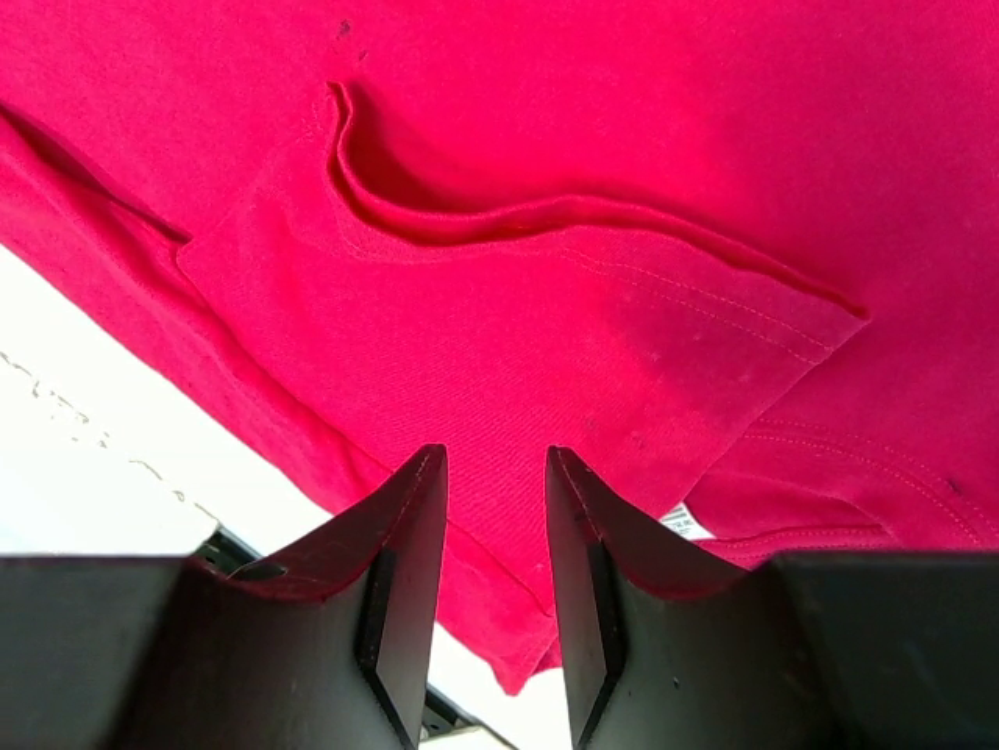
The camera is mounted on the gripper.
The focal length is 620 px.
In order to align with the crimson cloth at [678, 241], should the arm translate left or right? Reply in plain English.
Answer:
The lateral correction needed for the crimson cloth at [678, 241] is to the right.
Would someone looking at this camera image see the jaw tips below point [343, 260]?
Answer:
Yes.
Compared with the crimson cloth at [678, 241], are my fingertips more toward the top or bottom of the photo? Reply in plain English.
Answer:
The fingertips are closer to the bottom edge than the crimson cloth at [678, 241].
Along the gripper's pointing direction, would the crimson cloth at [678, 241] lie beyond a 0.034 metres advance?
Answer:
yes
